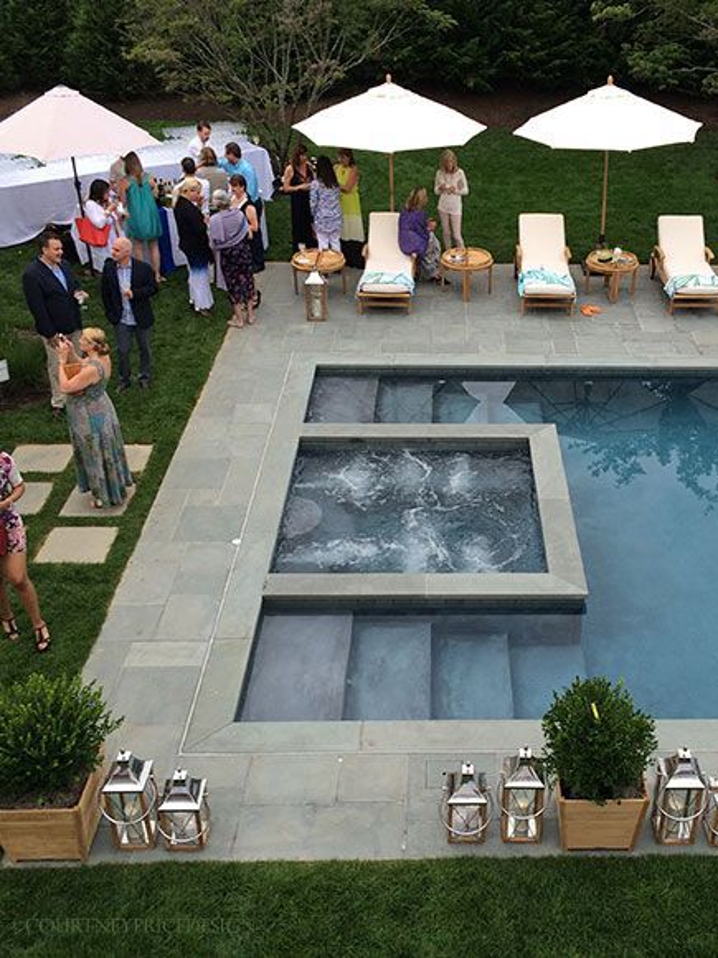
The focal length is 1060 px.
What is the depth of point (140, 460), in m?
11.070
